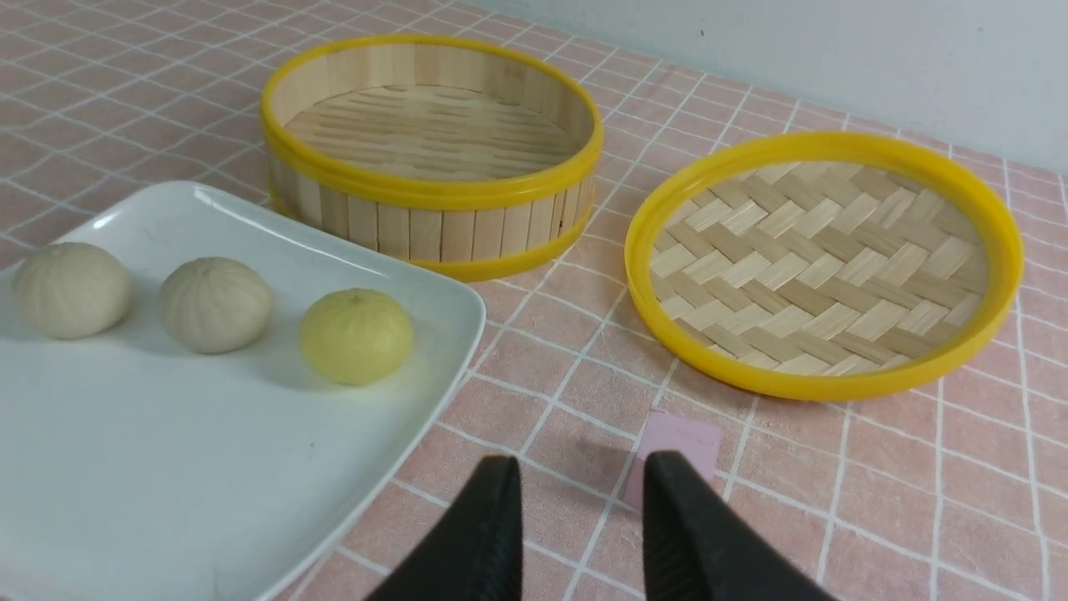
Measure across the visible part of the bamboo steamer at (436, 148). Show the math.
True size ≈ 22.4 cm
Opposite edges: (264, 91), (593, 200)
Size in the image = √((593 − 264)² + (200 − 91)²) = 347 px
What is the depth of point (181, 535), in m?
0.312
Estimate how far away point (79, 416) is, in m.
0.351
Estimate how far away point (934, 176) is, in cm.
48.3
